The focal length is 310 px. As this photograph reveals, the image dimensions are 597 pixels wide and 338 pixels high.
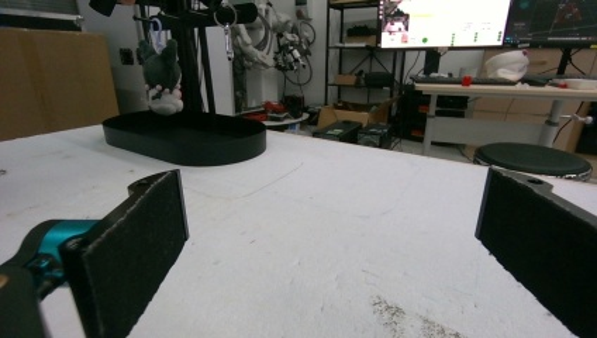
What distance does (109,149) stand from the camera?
1.477 feet

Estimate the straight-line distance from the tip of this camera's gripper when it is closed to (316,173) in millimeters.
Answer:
247

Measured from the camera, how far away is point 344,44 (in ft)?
10.161

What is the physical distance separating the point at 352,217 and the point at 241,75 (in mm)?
3222

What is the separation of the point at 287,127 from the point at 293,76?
2.564 feet

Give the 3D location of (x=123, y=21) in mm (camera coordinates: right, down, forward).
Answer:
(-1215, -1018, 2108)

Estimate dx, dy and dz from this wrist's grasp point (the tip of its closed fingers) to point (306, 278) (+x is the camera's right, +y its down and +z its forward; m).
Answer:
(-0.004, 0.063, 0.083)

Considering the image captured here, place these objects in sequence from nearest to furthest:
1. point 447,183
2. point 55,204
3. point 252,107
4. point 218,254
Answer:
1. point 218,254
2. point 55,204
3. point 447,183
4. point 252,107

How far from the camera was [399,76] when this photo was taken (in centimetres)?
304.5

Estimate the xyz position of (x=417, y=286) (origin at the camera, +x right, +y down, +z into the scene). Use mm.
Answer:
(73, 73, 188)

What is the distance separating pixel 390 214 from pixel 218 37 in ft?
9.023

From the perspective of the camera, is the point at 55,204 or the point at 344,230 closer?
the point at 344,230

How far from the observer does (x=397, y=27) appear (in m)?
1.590

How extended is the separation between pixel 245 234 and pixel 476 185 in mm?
254

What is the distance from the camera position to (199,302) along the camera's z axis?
176 millimetres

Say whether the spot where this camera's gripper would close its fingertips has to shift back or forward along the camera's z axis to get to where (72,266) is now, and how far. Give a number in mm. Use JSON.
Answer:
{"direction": "back", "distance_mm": 61}

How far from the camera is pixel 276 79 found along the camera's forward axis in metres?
3.566

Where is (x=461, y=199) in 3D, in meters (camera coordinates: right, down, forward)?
(0.160, 0.030, 0.300)

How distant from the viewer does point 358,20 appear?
124.24 inches

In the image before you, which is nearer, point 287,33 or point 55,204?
point 55,204

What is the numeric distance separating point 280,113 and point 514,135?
2227 mm

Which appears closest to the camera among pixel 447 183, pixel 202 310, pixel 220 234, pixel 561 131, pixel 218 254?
pixel 202 310

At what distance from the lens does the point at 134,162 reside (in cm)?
39.8

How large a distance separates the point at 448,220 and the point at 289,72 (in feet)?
12.067

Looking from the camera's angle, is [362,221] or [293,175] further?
[293,175]

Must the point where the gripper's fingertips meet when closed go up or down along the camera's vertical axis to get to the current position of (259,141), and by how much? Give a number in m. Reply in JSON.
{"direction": "up", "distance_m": 0.043}

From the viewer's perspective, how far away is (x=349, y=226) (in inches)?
9.99
